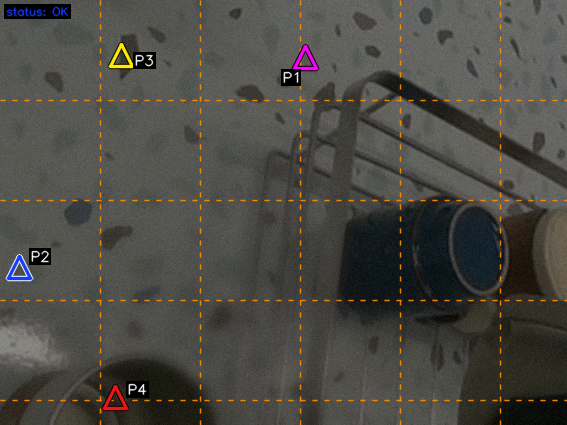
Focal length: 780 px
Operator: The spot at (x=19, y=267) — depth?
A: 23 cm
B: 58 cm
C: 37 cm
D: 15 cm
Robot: C: 37 cm
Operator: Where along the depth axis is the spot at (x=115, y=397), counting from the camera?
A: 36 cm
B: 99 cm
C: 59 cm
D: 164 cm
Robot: A: 36 cm
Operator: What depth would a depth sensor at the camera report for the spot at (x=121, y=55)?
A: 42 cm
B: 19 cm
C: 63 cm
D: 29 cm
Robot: A: 42 cm
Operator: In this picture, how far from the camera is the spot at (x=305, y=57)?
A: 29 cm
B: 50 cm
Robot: B: 50 cm
